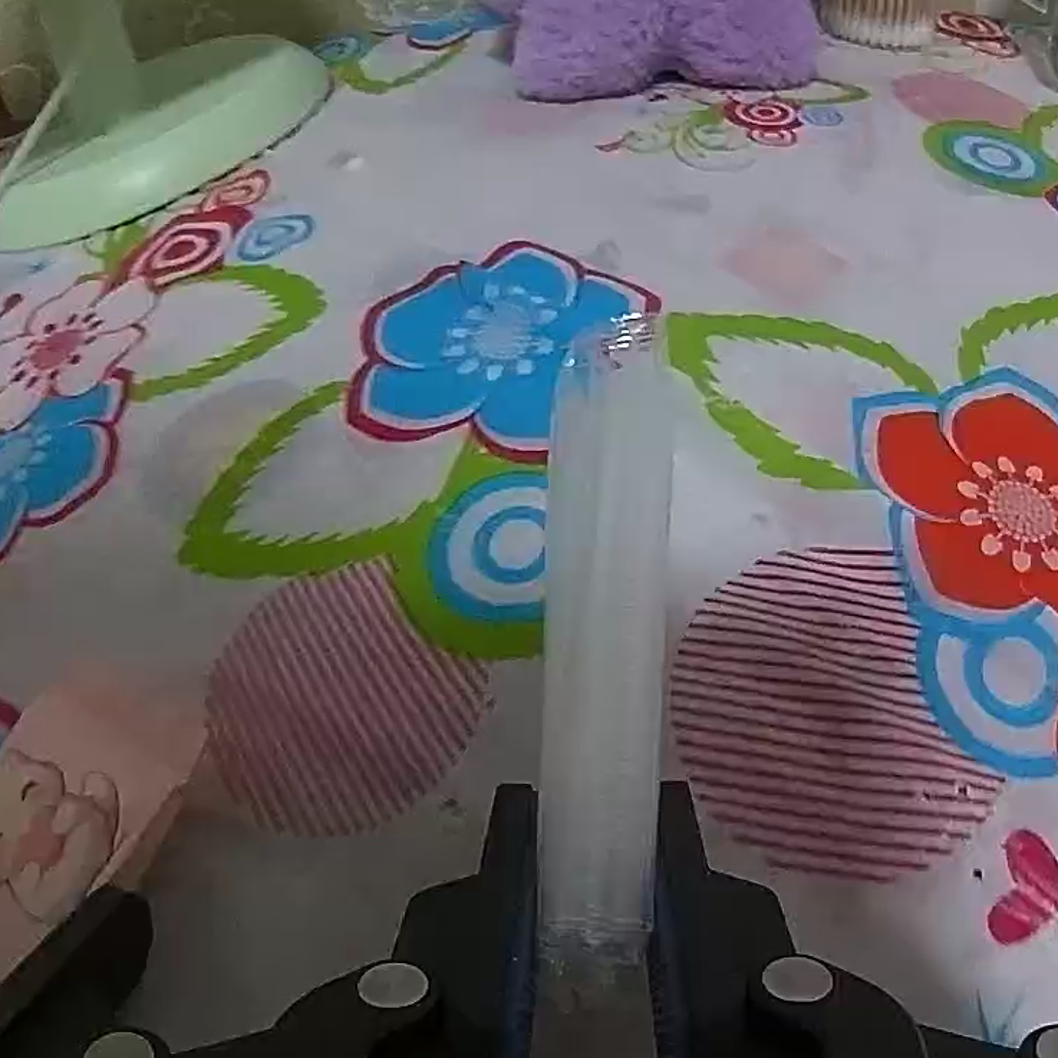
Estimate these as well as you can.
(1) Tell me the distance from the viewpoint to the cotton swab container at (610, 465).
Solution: 122 millimeters
